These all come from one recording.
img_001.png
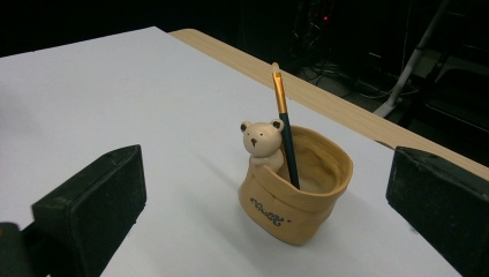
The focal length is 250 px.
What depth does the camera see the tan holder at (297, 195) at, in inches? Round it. approximately 7 inches
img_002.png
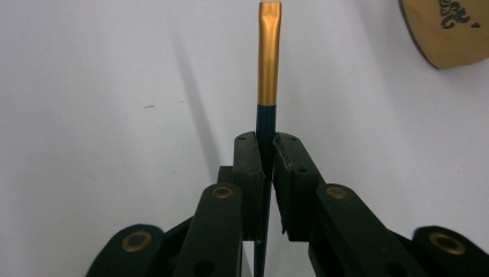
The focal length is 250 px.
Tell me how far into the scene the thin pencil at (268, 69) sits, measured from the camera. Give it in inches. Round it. approximately 3 inches
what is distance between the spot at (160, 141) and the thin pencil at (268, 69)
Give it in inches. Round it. approximately 4 inches
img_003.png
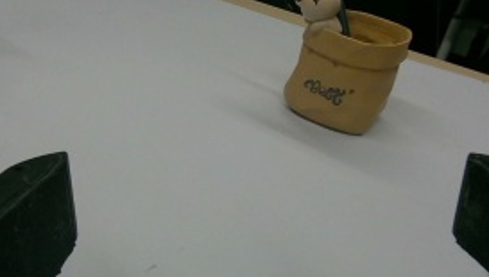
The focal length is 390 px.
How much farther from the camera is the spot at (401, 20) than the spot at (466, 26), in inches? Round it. approximately 19 inches
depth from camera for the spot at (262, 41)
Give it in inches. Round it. approximately 18 inches
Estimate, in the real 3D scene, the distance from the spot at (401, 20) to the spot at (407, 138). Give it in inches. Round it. approximately 73 inches
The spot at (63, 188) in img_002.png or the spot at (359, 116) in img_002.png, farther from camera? the spot at (359, 116) in img_002.png
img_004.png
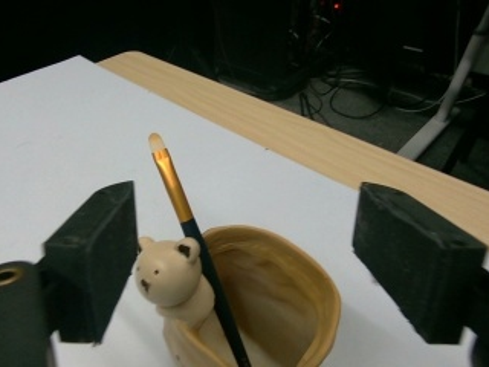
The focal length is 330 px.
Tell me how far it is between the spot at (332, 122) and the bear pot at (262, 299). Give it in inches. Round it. approximately 56 inches
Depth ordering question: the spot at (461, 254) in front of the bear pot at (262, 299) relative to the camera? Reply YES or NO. YES
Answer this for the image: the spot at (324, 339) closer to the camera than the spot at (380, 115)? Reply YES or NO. YES
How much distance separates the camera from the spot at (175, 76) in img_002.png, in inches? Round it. approximately 6 inches
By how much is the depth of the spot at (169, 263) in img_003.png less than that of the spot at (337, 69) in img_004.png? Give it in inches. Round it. 68 inches
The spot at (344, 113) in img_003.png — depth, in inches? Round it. approximately 12 inches
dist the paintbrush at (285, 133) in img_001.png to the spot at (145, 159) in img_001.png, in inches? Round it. approximately 7 inches
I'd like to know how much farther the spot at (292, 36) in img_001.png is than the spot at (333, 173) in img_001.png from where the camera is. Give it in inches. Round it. approximately 53 inches
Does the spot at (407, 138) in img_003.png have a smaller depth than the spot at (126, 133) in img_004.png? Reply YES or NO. YES
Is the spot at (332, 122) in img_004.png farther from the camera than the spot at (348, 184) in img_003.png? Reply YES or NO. YES
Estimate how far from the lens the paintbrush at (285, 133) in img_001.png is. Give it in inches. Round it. approximately 7 inches
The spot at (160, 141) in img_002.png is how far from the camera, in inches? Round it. approximately 6 inches
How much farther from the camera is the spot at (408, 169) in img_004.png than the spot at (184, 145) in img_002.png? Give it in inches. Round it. 8 inches
